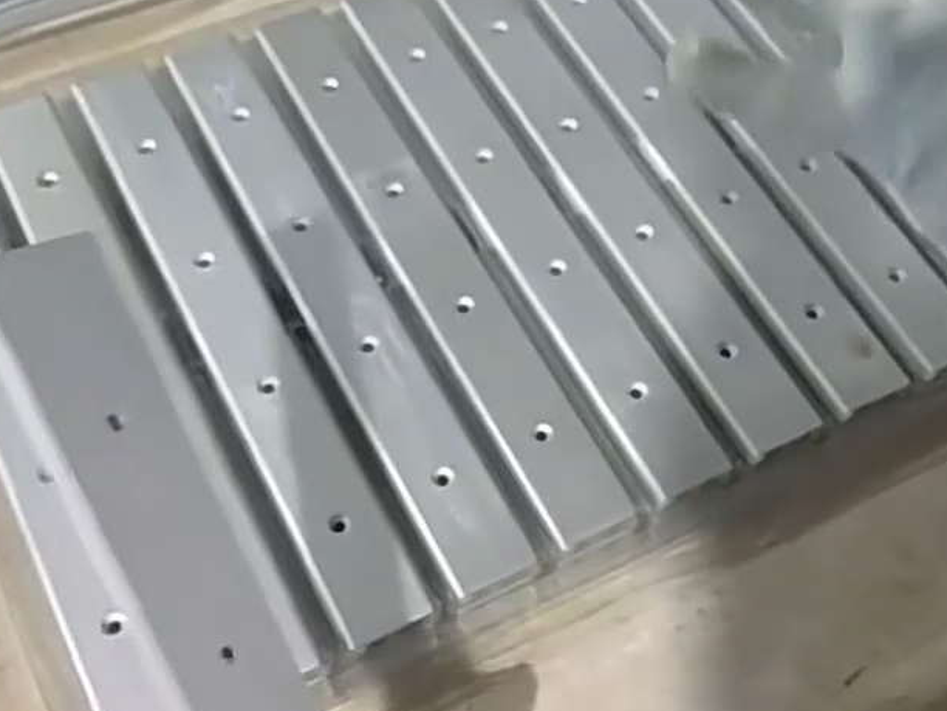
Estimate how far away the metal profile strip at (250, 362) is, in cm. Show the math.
Edge pixels: (114, 77), (390, 635)
Real span ≈ 22.8 cm
Span in pixels = √((390 − 114)² + (635 − 77)²) = 623 px
Focal length ≈ 1120 px
Depth = focal length × real span ÷ span in pixels = 1120 × 22.8 ÷ 623 = 41.0 cm
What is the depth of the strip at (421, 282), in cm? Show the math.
Edge pixels: (272, 22), (596, 539)
Real span ≈ 23.4 cm
Span in pixels = √((596 − 272)² + (539 − 22)²) = 610 px
Depth = focal length × real span ÷ span in pixels = 1120 × 23.4 ÷ 610 = 43.0 cm
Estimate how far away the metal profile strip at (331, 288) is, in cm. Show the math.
Edge pixels: (196, 47), (497, 583)
Real span ≈ 23.1 cm
Span in pixels = √((497 − 196)² + (583 − 47)²) = 615 px
Depth = focal length × real span ÷ span in pixels = 1120 × 23.1 ÷ 615 = 42.1 cm
